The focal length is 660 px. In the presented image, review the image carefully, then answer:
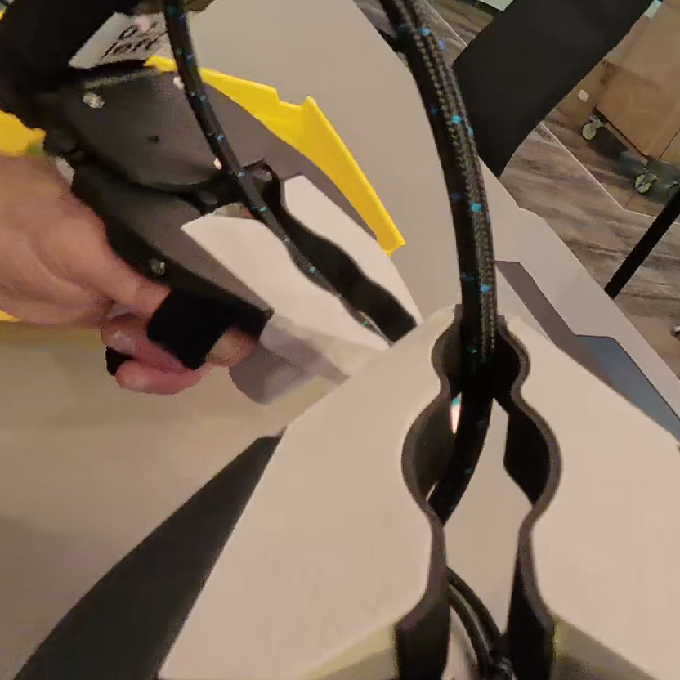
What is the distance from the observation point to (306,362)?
0.235 m

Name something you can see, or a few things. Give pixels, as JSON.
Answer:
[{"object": "black braided cable", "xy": [464, 141]}]

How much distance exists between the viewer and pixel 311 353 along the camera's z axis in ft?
0.759

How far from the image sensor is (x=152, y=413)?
0.437 meters

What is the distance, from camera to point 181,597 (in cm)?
7.6

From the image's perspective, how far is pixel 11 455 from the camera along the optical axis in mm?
387

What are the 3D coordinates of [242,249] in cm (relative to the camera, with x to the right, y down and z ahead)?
(-2.9, -2.9, 23.6)

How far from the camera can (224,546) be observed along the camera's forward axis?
3.21 inches

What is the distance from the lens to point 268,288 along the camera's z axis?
0.230m

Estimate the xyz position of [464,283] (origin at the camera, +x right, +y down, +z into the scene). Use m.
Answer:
(0.024, -0.010, 0.122)

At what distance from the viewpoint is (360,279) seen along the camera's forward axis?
25.6cm
